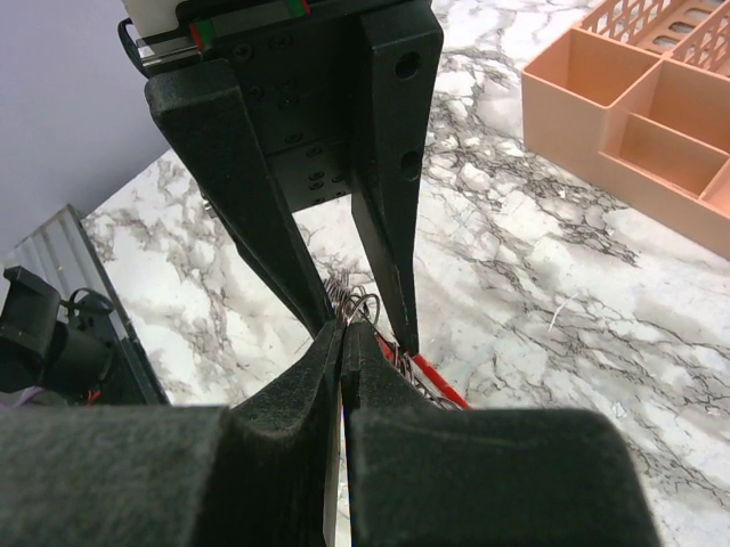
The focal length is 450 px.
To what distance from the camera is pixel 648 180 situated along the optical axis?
0.34m

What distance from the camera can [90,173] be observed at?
62.9cm

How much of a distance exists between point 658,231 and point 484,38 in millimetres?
321

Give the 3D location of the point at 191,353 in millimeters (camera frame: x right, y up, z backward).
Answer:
(-175, -78, -446)

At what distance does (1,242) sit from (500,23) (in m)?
0.72

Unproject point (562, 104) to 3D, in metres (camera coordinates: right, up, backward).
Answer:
(0.157, 0.137, -0.356)

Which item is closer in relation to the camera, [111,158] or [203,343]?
[203,343]

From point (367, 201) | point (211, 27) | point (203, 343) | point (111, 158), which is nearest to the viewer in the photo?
point (211, 27)

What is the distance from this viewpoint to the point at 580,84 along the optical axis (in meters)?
0.41

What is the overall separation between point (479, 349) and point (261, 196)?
0.891ft

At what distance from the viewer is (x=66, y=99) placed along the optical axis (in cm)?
55.8

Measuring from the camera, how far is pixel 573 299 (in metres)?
0.36

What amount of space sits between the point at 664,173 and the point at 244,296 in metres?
0.40

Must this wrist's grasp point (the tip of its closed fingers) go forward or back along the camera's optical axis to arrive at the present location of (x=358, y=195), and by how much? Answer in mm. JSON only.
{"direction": "forward", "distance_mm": 21}

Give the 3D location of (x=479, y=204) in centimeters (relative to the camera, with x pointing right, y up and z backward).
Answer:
(10.7, 6.7, -42.5)

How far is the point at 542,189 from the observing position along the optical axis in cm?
41.2

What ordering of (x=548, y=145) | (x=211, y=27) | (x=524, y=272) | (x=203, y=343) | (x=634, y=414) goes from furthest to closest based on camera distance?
(x=203, y=343), (x=548, y=145), (x=524, y=272), (x=634, y=414), (x=211, y=27)

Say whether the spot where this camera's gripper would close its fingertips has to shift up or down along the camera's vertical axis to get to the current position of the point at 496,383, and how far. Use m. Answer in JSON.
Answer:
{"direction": "down", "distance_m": 0.064}

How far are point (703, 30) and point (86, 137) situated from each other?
68.5 cm

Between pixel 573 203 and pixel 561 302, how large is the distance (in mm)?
98

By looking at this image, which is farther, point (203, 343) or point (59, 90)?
point (59, 90)

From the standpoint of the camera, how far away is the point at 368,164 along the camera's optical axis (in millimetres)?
146

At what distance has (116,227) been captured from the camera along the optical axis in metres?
0.58

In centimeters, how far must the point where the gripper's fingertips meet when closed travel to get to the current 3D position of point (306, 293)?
1.9

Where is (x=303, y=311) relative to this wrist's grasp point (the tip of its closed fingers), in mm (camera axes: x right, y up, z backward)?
(-15, 6, -8)

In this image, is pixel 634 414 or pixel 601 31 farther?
pixel 601 31

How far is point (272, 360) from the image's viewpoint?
16.26 inches
